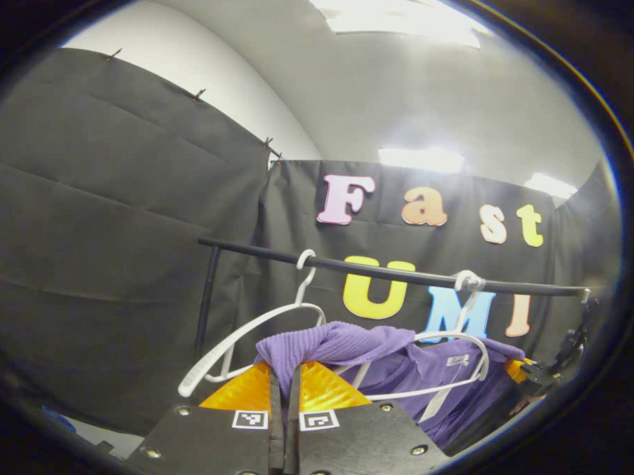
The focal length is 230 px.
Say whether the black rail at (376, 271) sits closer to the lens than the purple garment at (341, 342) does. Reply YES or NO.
NO
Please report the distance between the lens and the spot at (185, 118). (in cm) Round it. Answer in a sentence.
The distance between the lens and the spot at (185, 118) is 80 centimeters.
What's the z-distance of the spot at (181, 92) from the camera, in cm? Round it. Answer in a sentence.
In camera coordinates, the spot at (181, 92) has a depth of 75 centimeters.
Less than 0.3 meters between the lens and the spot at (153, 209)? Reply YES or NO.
NO
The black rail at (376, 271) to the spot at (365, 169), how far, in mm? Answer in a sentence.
Measured in 3D, the distance from the black rail at (376, 271) to the spot at (365, 169) is 1128 millimeters.
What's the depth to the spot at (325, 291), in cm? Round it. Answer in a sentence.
The spot at (325, 291) sits 106 centimeters from the camera.
